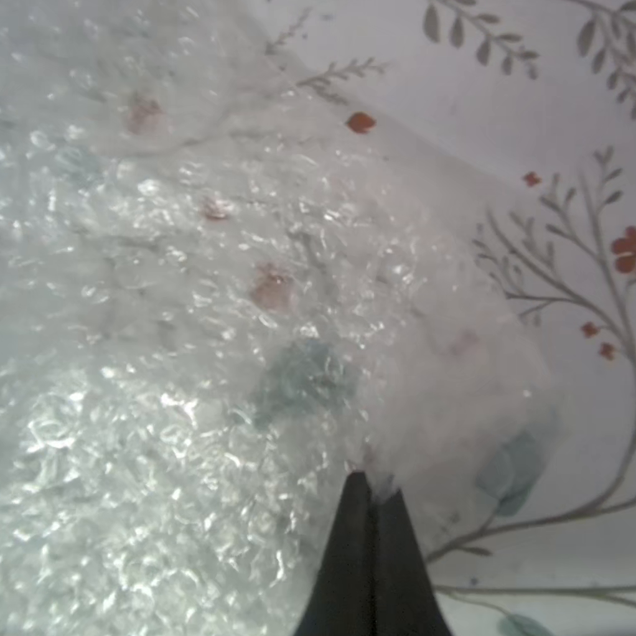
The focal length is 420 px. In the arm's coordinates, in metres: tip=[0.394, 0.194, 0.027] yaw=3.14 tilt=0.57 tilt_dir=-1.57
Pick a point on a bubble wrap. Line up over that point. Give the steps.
Bubble wrap: at (103, 284)
Spot straight below the gripper: (374, 478)
Error right in the picture ~ -0.072 m
Error up in the picture ~ 0.046 m
Picture right, in the arm's axes = (cos(yaw), sin(yaw)) = (cos(3.14), sin(3.14)) = (-1.000, 0.002)
Picture up, in the arm's axes = (-sin(yaw), cos(yaw)) = (-0.002, -1.000)
Move = error right * picture right + error up * picture up = -0.072 * (-1.000, 0.002) + 0.046 * (-0.002, -1.000) = (0.072, -0.046) m
New position = tip + move = (0.394, 0.194) + (0.072, -0.046) = (0.466, 0.148) m
Length of the move = sqrt(0.072**2 + (-0.046)**2) = 0.085 m
Lined up before moving (within 0.02 m)? 0.085 >= 0.02, so no
